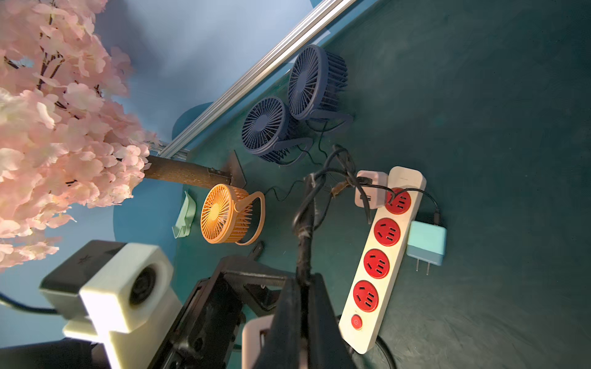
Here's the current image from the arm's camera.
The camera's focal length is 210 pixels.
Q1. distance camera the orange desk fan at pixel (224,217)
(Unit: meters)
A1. 0.467m.

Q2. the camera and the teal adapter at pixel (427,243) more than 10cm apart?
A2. Yes.

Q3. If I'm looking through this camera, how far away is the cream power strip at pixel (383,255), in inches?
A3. 11.8in.

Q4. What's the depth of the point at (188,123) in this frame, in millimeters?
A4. 817mm.

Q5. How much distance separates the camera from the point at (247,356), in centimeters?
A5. 7.2cm.

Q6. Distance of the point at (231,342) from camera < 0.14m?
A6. No.

